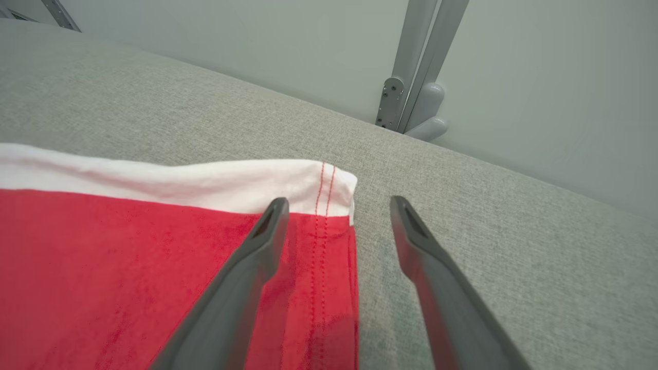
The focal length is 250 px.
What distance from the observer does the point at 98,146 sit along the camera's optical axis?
16.4 centimetres

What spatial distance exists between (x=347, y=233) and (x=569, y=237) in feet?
0.46

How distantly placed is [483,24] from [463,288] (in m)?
0.39

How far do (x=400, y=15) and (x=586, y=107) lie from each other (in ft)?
0.95

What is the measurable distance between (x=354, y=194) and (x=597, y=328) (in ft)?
0.46

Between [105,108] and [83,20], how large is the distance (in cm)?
83.8

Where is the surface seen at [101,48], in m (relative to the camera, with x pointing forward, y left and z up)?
(0.250, 0.234, 0.140)

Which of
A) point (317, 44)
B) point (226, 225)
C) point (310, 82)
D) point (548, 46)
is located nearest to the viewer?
point (226, 225)

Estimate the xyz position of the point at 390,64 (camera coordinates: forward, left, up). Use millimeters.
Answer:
(419, -104, 198)

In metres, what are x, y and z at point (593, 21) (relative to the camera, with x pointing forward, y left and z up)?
(0.269, -0.304, 0.185)

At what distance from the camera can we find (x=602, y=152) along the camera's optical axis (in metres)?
0.37

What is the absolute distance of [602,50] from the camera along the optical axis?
0.28 meters

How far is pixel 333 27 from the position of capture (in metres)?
0.41

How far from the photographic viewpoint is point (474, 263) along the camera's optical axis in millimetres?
135

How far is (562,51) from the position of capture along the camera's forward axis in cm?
30.5

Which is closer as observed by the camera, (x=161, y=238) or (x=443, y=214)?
(x=161, y=238)

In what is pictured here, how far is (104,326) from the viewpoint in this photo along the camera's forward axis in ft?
0.33

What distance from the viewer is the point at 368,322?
11.4cm

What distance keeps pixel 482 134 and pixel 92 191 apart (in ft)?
1.70

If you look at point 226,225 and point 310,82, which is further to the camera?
point 310,82

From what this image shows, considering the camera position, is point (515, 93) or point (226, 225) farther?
point (515, 93)

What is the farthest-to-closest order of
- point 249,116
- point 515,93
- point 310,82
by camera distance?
point 310,82
point 515,93
point 249,116

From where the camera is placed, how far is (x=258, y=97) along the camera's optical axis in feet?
0.72
